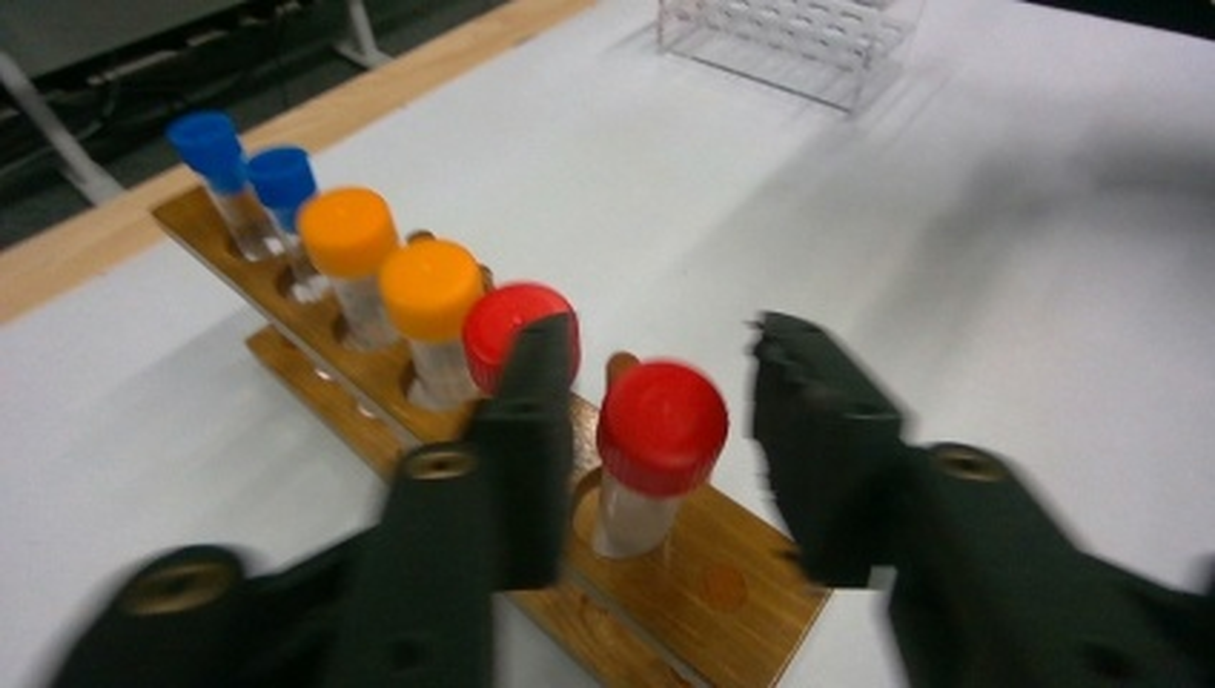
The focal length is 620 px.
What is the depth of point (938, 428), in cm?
24.7
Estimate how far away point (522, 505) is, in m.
0.076
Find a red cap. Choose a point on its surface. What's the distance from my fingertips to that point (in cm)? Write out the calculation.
Where the fingertips would meet: pixel (664, 381), depth ≈ 11.2 cm
Red cap: pixel (663, 419), depth ≈ 8.6 cm
Forward = object depth − fingertip depth = 8.6 − 11.2 = -2.6 cm
Right of the fingertips ≈ -0.3 cm
Down from the fingertips ≈ 0.4 cm
Distance = √(forward² + right² + down²) = √((-2.6)² + (-0.3)² + 0.4²) = 2.6 cm
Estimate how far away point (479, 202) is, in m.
0.347
